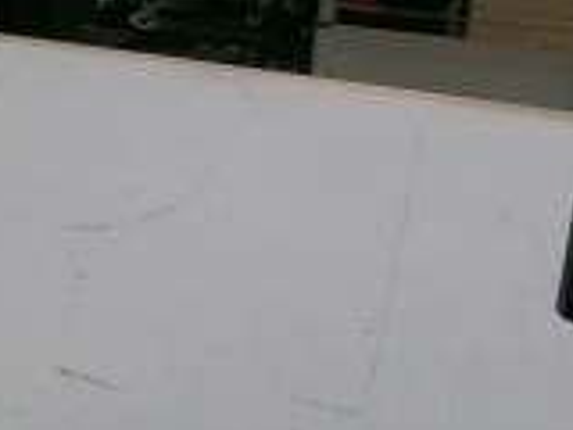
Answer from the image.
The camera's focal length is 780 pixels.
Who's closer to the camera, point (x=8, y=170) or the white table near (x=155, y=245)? The white table near (x=155, y=245)
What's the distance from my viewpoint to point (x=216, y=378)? About 181 mm
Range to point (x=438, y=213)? About 276 mm
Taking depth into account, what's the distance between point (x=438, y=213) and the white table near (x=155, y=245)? About 100 mm
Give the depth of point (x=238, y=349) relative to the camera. About 191 mm
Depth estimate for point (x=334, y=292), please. About 220 mm
